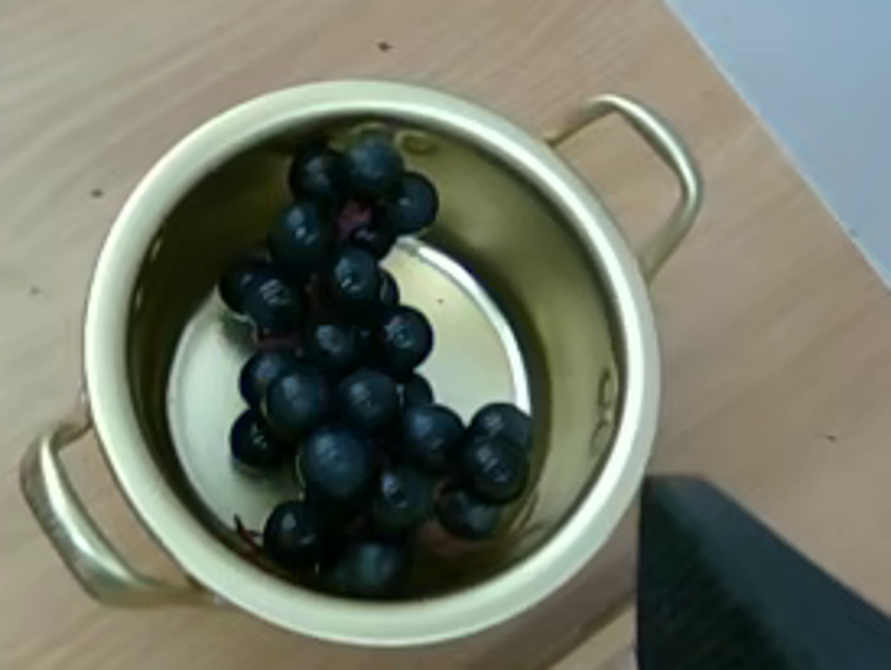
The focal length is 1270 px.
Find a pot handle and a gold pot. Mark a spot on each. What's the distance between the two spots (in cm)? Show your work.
Pot handle: pixel (658, 134), depth ~ 38.2 cm
Gold pot: pixel (528, 281), depth ~ 42.1 cm
Gap across the image ~ 6.0 cm
Depth gap = 42.1 - 38.2 = 3.9 cm
Distance = sqrt(gap across the image**2 + depth gap**2) = sqrt(6.0**2 + 3.9**2) = 7.2 cm
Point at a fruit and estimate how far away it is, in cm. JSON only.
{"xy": [404, 339], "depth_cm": 38.2}
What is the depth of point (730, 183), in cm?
48.9
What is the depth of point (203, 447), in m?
0.40
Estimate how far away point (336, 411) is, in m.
0.37
